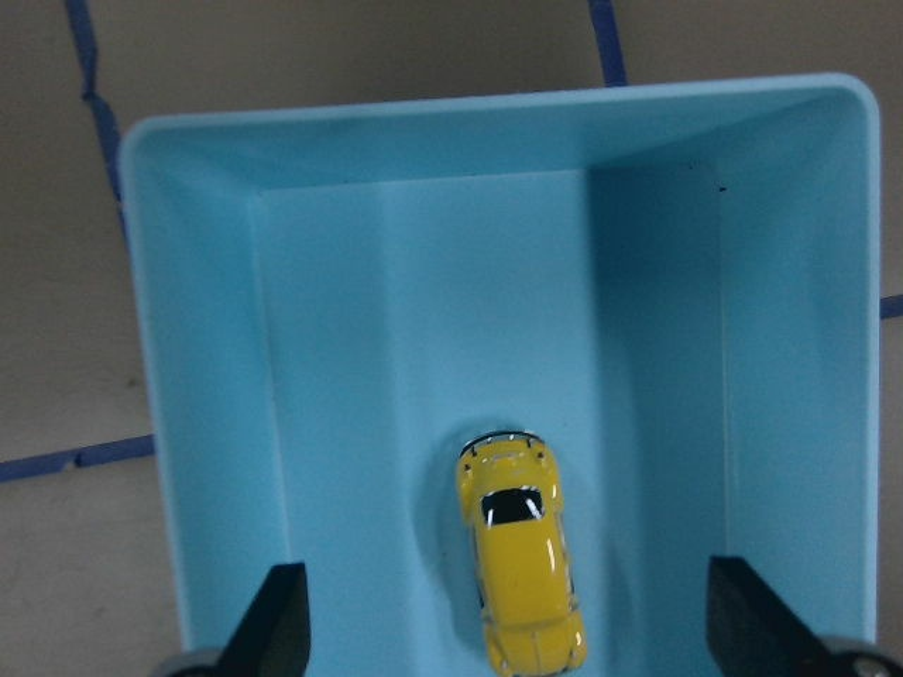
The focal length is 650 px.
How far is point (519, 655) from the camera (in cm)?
29.0
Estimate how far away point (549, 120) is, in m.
0.228
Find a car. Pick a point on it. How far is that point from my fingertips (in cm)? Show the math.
Where the fingertips would meet: at (504, 579), depth ≈ 16.0 cm
Car: at (510, 485), depth ≈ 28.5 cm
Ahead = object depth − fingertip depth = 28.5 − 16.0 = 12.5 cm
Right of the fingertips ≈ 1.1 cm
Down from the fingertips ≈ 0.6 cm
Distance = √(ahead² + right² + down²) = √(12.5² + 1.1² + 0.6²) = 12.6 cm
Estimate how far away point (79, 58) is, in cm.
30.3
